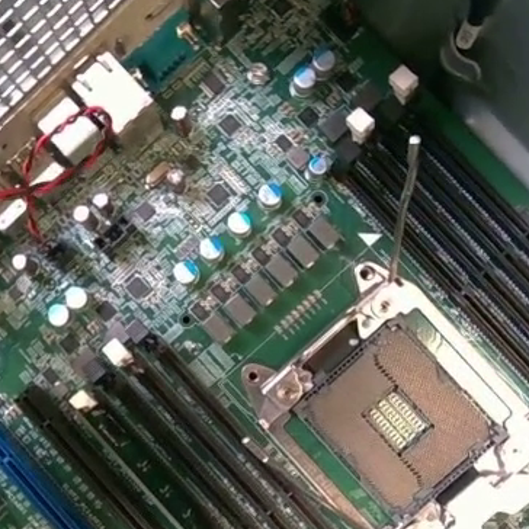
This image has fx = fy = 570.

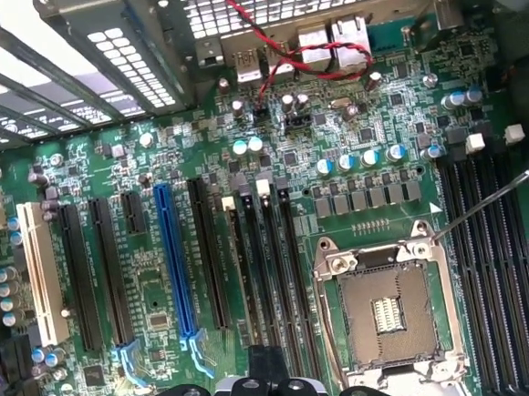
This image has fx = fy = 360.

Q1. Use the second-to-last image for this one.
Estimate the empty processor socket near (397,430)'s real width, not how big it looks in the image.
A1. 59 millimetres, roughly.

